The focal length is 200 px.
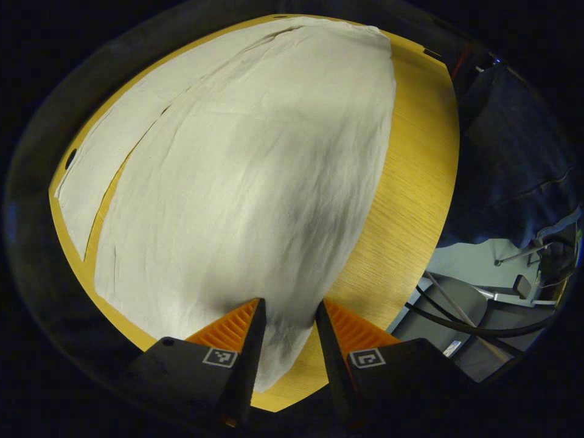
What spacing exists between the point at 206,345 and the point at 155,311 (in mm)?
97

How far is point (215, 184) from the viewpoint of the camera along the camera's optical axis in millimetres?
139

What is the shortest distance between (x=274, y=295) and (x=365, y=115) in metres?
0.187

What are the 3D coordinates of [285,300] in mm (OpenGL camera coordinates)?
(-5, -65, -126)

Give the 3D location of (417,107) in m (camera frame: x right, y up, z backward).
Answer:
(0.134, 0.137, -0.144)

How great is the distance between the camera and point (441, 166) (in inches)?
5.23

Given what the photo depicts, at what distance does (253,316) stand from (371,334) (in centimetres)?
7.2

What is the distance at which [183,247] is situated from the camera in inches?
5.21

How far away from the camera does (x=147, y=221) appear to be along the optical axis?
137 mm

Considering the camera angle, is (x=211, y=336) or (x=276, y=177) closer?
(x=211, y=336)

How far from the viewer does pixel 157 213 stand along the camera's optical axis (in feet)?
0.451

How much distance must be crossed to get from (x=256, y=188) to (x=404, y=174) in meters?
0.116

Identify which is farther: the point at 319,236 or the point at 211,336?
the point at 319,236

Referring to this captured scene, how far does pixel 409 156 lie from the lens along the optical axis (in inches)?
5.31

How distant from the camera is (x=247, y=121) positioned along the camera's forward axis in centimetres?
14.8

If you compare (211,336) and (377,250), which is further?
(377,250)

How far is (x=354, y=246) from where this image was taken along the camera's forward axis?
129 millimetres

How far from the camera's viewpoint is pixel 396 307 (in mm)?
121

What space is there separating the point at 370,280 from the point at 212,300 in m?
0.118

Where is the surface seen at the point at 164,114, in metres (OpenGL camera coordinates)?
(-0.146, 0.137, -0.157)

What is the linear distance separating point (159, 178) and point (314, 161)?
0.448 feet
